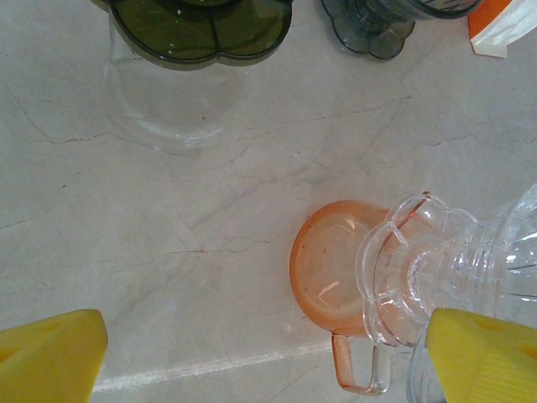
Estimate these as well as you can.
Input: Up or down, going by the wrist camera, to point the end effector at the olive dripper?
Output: up
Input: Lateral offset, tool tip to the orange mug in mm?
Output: right 52
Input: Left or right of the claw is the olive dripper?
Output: left
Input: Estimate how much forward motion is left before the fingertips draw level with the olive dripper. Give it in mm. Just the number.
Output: 81
